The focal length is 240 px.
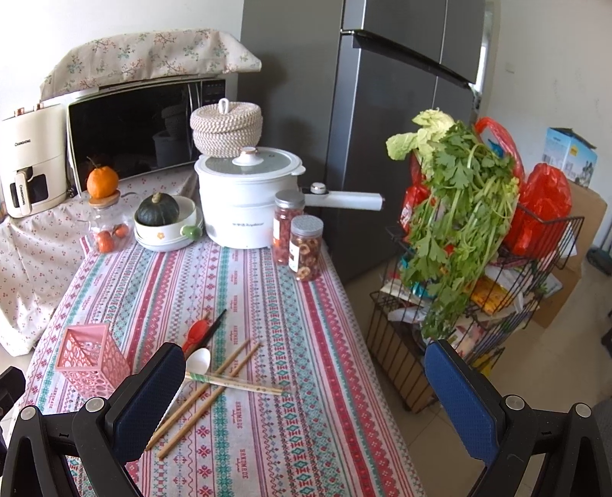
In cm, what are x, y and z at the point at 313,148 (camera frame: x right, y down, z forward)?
(1.6, -31.6, 78.5)

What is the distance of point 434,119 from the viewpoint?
14.57 inches

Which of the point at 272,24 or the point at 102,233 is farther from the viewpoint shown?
the point at 272,24

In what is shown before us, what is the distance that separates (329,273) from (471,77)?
45.14 inches

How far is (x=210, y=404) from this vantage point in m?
0.337

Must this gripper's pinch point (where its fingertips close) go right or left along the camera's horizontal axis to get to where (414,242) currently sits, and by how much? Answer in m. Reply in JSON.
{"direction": "right", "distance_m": 0.127}

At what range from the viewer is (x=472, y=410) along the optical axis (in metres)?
0.067

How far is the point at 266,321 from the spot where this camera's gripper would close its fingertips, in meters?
0.364

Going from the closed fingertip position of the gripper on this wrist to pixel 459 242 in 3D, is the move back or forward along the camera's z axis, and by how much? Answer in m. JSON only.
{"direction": "forward", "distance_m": 0.177}

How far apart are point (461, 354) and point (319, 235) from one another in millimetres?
352

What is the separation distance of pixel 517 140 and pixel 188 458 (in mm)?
3063

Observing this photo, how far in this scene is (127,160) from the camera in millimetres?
626

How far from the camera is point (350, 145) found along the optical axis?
686 mm

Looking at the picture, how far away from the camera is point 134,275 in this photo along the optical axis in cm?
52.4

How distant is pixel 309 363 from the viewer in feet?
1.350

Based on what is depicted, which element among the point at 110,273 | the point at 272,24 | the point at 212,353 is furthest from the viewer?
the point at 272,24

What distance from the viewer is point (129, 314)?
44.2 cm

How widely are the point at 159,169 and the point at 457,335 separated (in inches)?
32.96

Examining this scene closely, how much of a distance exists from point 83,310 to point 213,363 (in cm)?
30.3

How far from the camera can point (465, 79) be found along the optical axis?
0.912 m

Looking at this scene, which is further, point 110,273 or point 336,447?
point 110,273

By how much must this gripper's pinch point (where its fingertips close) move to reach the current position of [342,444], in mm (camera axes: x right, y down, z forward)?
(44, 201, 171)

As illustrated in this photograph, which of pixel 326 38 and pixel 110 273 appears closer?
pixel 110 273

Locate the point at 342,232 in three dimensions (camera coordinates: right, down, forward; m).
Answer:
(0.105, -0.074, 0.849)

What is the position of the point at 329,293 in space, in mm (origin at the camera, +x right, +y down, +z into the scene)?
(42, 70, 551)

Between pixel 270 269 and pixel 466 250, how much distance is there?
15.68 inches

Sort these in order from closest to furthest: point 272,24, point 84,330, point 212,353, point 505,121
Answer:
point 84,330 → point 212,353 → point 272,24 → point 505,121
